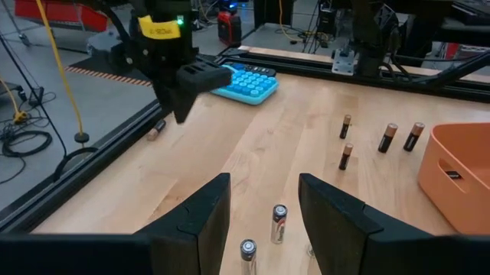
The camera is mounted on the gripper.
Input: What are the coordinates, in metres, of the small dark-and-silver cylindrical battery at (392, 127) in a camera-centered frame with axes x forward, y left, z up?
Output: (0.370, -0.218, 0.019)
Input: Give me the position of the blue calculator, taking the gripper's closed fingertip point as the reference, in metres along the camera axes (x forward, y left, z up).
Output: (0.409, -0.002, 0.129)
